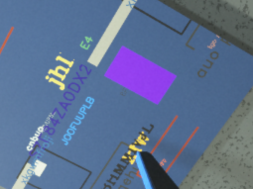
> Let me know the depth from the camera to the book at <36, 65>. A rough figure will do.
20 centimetres
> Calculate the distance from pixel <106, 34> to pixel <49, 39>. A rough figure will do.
4 centimetres
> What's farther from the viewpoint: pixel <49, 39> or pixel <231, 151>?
pixel <231, 151>
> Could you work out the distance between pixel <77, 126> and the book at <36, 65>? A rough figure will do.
5 centimetres
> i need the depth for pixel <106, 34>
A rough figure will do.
21 centimetres
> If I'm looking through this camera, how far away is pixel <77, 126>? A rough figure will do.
22 centimetres
